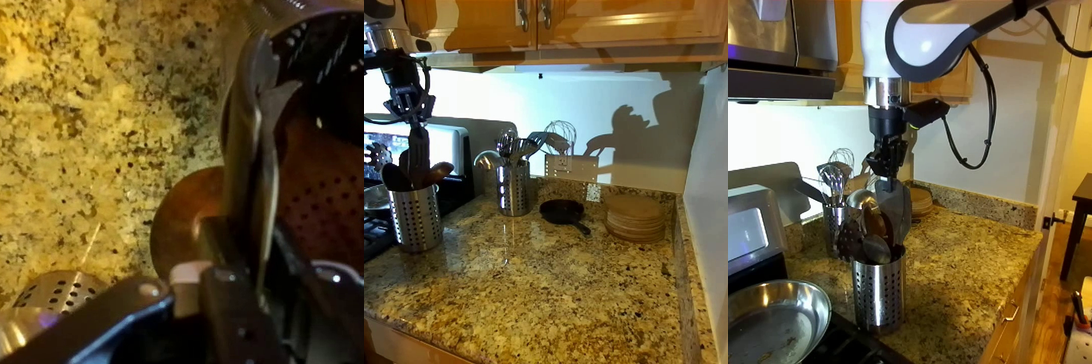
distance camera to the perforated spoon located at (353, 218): 23.8cm.
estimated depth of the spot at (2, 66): 47.3cm.
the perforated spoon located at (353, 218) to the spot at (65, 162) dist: 32.4cm.
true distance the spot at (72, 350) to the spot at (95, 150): 41.0cm.
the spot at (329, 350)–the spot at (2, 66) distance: 42.8cm.
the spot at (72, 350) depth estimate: 9.7cm.
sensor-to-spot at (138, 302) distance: 11.4cm.
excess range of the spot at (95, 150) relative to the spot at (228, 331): 40.0cm.
